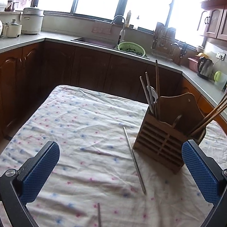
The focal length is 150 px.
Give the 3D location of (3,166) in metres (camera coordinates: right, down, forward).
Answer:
(-0.232, 0.119, 0.241)

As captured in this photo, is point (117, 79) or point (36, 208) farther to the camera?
point (117, 79)

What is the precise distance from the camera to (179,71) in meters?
1.32

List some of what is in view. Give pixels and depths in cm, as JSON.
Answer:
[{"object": "wooden holder", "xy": [163, 145], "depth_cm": 34.4}, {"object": "worktop", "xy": [78, 123], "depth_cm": 42.9}]

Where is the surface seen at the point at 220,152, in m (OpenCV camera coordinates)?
(0.392, 0.158, 0.446)

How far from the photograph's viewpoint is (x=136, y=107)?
0.58 m

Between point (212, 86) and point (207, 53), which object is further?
point (207, 53)

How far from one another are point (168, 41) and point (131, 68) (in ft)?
2.12

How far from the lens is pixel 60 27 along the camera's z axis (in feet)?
5.55

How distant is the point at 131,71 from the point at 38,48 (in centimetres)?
93.9

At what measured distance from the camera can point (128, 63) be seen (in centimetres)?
133.9

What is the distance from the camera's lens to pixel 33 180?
0.243 ft

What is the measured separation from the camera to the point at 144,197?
0.911ft

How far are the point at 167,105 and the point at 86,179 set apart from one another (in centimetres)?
26.1

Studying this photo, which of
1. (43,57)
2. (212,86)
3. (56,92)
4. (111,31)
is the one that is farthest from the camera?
(111,31)

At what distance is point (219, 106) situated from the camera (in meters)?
0.29

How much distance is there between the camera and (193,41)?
1766 millimetres

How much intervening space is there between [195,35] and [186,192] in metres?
2.13
